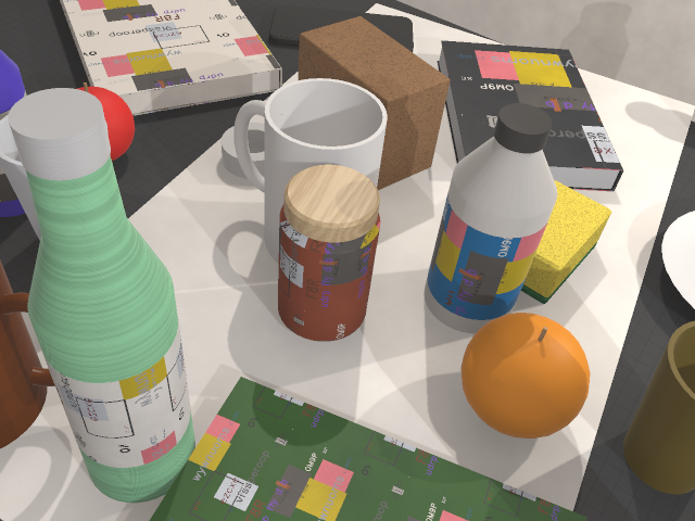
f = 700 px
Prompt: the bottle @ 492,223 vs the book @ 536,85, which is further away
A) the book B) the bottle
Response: A) the book

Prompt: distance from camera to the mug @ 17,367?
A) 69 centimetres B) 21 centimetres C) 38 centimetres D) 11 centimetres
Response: C) 38 centimetres

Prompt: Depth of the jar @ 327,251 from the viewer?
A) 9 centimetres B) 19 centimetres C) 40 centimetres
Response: C) 40 centimetres

